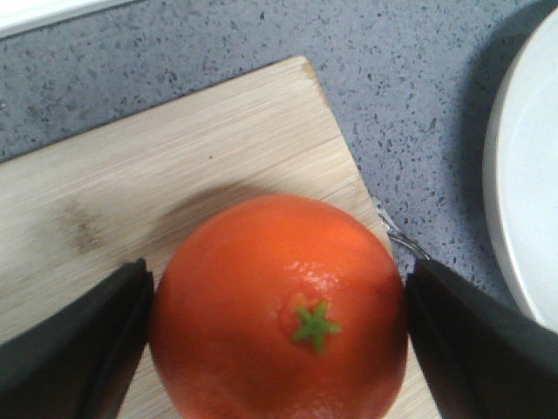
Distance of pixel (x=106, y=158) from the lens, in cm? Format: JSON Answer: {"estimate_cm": 13.9}
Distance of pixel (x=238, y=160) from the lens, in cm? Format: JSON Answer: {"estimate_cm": 15.2}
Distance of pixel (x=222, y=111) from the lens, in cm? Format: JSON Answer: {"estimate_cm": 15.2}
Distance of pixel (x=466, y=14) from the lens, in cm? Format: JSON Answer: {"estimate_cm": 21.1}
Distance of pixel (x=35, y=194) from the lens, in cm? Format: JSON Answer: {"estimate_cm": 13.3}
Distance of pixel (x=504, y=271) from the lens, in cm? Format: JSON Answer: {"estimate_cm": 18.8}
